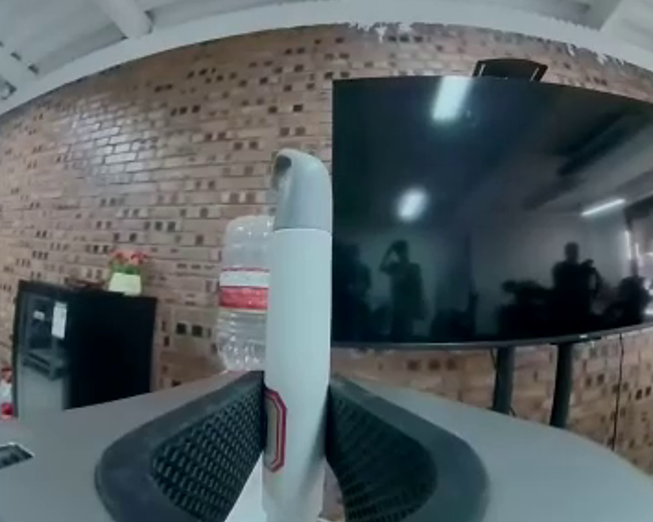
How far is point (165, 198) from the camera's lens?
1162 millimetres

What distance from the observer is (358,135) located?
0.701m

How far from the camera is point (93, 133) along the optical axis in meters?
1.266

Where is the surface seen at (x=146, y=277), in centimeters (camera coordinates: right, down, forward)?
(-80.5, 9.1, 112.1)

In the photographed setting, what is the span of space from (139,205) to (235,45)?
1.047m

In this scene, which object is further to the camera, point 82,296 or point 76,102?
point 76,102

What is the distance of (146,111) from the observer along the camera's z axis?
1.244 meters

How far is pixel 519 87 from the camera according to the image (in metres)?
0.660

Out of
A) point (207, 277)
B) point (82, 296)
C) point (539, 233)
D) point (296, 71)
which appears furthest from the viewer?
point (296, 71)

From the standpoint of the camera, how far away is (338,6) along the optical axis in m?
1.247

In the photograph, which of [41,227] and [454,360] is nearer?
[454,360]

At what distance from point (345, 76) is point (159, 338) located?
58.20 inches

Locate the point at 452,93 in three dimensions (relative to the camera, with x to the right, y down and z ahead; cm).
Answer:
(36.9, -46.5, 68.2)

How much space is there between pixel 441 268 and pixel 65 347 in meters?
1.102

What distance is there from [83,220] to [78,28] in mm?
1787

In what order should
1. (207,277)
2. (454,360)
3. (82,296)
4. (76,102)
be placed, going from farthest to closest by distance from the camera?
(76,102) > (207,277) > (454,360) > (82,296)

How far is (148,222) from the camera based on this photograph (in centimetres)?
115.4

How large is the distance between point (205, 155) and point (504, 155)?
118.4 cm

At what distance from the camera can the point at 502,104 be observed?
66.3 cm

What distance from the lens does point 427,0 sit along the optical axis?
121.1 centimetres

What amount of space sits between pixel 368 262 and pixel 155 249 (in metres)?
0.986

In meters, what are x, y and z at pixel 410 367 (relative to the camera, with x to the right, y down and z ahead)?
(0.310, 0.396, 1.004)

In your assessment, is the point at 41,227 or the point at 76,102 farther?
the point at 76,102
